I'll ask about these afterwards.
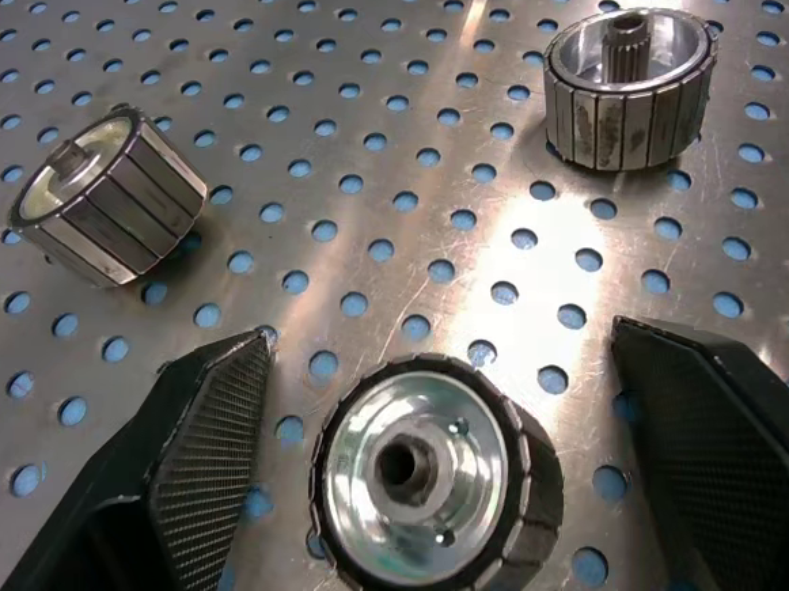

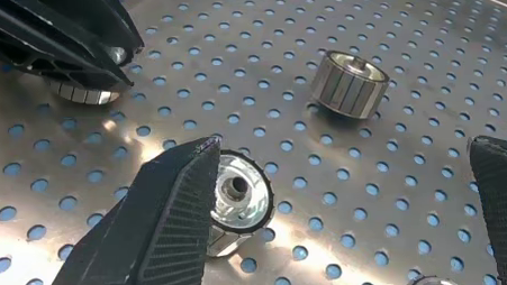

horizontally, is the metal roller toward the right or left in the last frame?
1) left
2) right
2
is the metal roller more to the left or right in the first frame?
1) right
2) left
2
